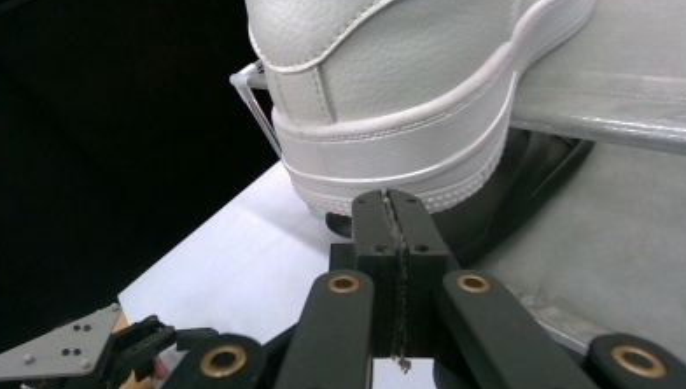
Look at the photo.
In terms of distance from the camera, does the spot at 300,274 exceed the spot at 116,23? (Y/N)
=> N
how far apart the spot at 137,158 and the spot at 606,198
Reply in plain English.
=> Roughly 117.9 centimeters in a straight line.
For the spot at 167,354 and the spot at 137,158, which is farther from the camera? Reply in plain English.
=> I'd go with the spot at 137,158.
Estimate the camera's range to the spot at 606,198. Reply in plain English.
=> I'd say 32.8 centimeters.
